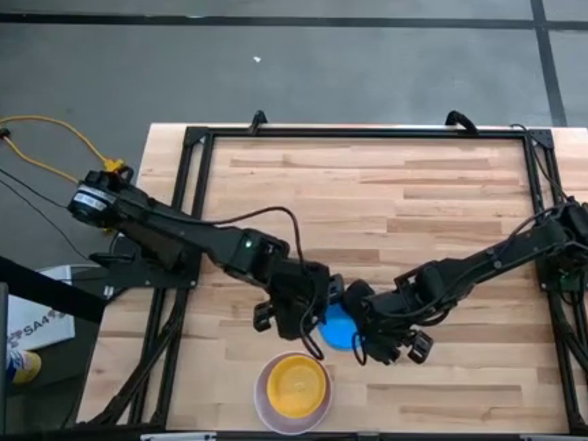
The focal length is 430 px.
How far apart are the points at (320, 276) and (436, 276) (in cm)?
18.1
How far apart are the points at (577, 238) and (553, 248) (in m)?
0.075
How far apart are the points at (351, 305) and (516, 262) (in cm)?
29.7
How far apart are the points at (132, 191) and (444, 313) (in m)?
0.499
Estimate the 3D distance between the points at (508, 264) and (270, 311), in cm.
43.0
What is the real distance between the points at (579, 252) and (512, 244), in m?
0.104
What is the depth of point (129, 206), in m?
0.634
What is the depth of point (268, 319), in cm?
78.3
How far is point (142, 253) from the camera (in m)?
0.883
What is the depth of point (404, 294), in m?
0.679
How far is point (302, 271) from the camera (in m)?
0.657
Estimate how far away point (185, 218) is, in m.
0.658
